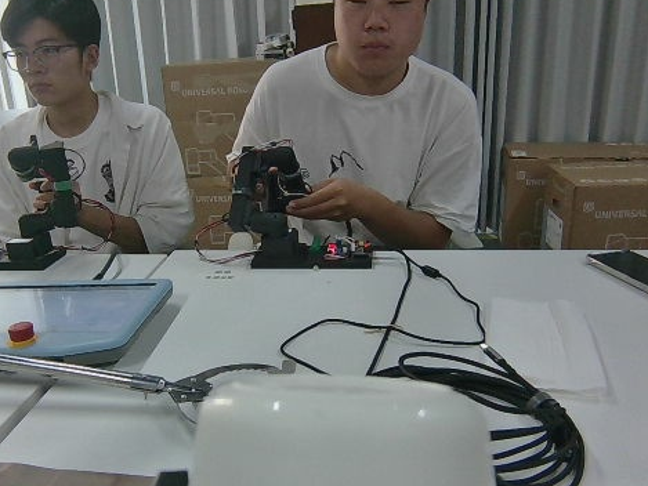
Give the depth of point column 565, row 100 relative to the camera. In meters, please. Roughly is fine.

3.21m.

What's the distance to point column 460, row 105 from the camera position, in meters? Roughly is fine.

1.36m.

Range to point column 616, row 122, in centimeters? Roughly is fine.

321cm.

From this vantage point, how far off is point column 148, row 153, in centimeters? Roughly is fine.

148cm.

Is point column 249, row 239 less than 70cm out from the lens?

No.

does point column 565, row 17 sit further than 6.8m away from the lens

No.

